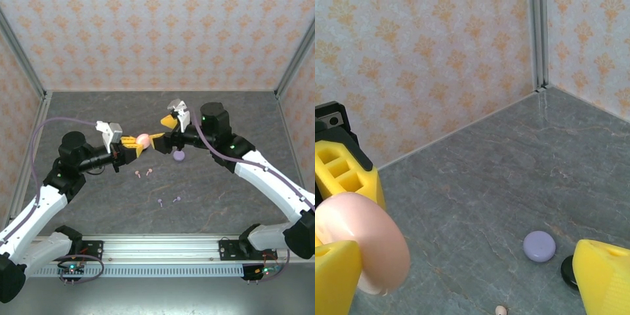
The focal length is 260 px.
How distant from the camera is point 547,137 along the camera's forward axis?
613 millimetres

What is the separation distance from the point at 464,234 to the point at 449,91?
424 mm

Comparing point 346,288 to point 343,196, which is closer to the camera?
point 346,288

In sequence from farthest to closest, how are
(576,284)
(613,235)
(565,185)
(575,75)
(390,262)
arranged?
(575,75)
(565,185)
(613,235)
(576,284)
(390,262)

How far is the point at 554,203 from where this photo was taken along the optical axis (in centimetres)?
47.4

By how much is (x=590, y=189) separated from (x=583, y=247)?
1.415 feet

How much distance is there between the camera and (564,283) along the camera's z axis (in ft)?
1.220

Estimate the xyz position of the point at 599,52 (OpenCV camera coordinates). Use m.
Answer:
(0.302, -0.249, 0.611)

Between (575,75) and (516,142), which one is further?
(575,75)

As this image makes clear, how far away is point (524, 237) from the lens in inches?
17.21

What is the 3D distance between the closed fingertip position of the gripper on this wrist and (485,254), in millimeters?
360

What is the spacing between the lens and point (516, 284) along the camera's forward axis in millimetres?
385

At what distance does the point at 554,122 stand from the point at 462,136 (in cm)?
23.8

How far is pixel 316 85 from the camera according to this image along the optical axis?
0.568 meters

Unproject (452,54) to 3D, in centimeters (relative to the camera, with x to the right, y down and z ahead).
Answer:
(-5.3, -27.3, 67.6)

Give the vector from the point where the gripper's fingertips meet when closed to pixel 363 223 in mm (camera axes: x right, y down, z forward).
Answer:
(-40, -9, 4)

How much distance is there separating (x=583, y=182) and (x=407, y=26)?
20.37 inches

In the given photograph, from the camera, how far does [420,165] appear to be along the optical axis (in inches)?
25.11

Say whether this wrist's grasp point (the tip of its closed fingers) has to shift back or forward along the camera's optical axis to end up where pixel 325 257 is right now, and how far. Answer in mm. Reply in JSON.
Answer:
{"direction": "back", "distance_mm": 19}

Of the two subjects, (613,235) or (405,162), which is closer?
(613,235)

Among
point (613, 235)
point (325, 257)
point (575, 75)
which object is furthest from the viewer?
point (575, 75)

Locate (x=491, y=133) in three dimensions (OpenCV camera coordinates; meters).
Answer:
(0.048, -0.063, 0.672)

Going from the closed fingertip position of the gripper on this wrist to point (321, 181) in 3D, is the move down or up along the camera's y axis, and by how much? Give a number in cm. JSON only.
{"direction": "up", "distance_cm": 2.2}

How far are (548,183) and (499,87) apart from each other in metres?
0.399

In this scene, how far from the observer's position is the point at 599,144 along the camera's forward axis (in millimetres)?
560

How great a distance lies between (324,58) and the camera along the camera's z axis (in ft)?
1.798

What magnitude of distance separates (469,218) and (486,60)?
1.525 feet
